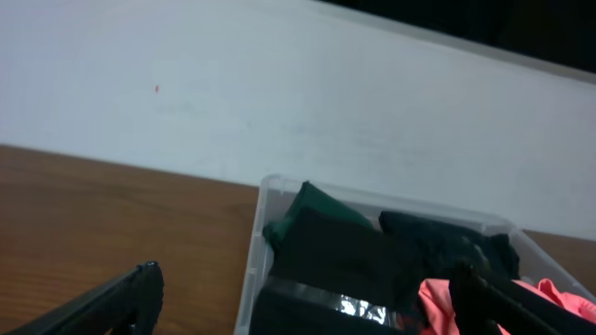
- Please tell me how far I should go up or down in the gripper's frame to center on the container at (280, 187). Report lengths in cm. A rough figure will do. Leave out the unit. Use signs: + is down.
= 14
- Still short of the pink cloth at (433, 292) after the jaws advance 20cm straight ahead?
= No
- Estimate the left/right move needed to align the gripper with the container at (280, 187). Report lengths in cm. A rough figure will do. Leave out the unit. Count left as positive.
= 3
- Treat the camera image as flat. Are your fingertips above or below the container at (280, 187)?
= Below
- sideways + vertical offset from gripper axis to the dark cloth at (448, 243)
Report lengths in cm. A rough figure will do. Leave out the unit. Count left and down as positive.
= (-18, 17)
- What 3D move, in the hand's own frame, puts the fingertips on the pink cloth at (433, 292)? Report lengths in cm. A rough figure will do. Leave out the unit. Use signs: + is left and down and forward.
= (-13, 17, 15)
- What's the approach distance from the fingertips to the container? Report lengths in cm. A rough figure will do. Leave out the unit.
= 29
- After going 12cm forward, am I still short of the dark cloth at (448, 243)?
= Yes
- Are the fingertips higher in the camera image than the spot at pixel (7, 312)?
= Yes
